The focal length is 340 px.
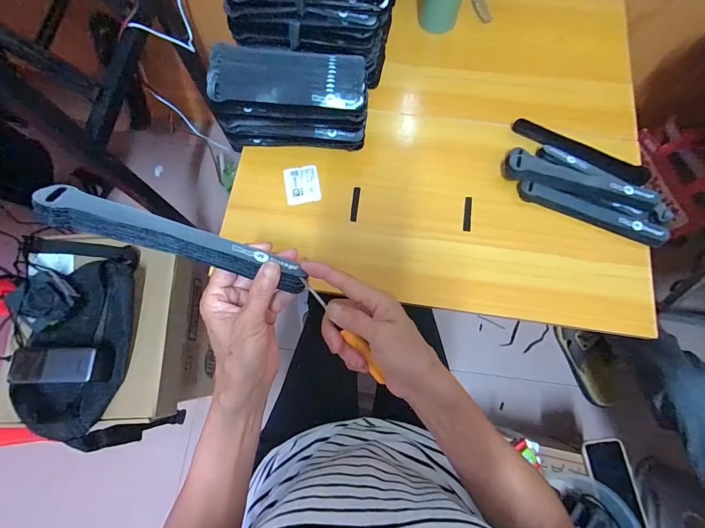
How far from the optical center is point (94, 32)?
1.779 ft

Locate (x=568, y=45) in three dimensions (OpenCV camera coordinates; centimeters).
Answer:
(35.5, -35.9, 55.8)

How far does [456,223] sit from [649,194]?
251 millimetres

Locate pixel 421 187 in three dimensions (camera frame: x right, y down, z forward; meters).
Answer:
(0.103, -0.115, 0.508)

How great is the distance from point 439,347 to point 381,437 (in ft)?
0.58

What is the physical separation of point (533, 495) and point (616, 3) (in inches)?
29.33

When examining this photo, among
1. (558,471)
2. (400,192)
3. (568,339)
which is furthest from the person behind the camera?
(568,339)

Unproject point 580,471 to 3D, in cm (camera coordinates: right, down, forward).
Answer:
(45.2, 41.3, 67.4)

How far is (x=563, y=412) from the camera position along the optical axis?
870mm

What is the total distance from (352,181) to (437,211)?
0.13 m

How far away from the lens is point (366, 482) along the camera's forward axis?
0.31 m

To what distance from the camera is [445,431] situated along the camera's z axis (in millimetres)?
290

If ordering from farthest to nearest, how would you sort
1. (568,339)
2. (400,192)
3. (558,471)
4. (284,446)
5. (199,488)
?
1. (568,339)
2. (558,471)
3. (400,192)
4. (284,446)
5. (199,488)

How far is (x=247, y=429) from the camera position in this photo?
0.29 m

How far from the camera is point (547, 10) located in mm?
572

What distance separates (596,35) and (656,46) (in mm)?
275

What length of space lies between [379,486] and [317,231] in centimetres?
31.2

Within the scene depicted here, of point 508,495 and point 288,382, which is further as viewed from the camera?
point 288,382

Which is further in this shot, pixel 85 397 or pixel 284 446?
pixel 85 397

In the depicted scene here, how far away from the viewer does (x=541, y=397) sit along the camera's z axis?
0.88 m

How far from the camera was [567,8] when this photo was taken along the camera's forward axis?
22.32 inches

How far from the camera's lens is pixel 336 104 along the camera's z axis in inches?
17.44

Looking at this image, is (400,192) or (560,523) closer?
(560,523)
